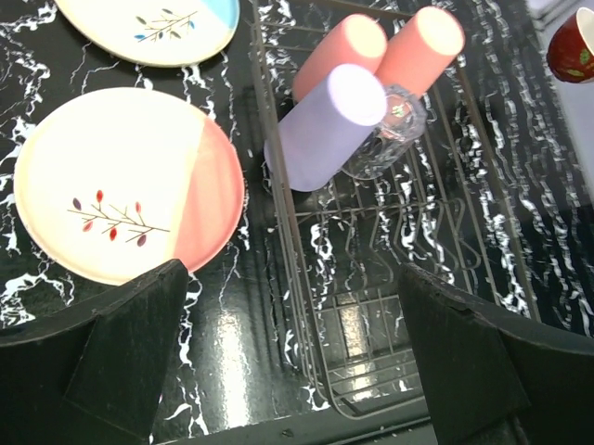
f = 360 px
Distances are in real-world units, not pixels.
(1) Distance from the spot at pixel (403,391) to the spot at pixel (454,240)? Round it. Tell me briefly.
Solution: It's about 22 cm.
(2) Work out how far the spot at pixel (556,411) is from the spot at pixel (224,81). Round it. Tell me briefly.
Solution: ~45 cm
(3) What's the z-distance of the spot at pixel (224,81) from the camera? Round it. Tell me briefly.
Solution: 44 cm.
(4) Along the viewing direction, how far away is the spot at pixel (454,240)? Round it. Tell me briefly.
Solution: Looks like 51 cm.
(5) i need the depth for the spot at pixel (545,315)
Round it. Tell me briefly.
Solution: Roughly 54 cm from the viewpoint.
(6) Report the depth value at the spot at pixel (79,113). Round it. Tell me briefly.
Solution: 36 cm.
